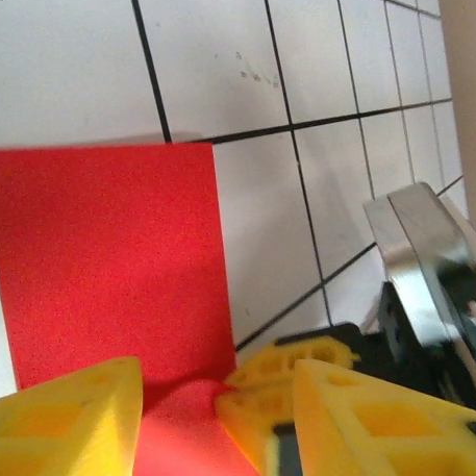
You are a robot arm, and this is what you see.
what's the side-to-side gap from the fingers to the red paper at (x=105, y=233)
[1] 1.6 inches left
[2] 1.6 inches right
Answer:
[1]
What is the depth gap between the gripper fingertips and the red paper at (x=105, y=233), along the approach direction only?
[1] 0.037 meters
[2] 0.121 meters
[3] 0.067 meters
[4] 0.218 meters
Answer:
[3]
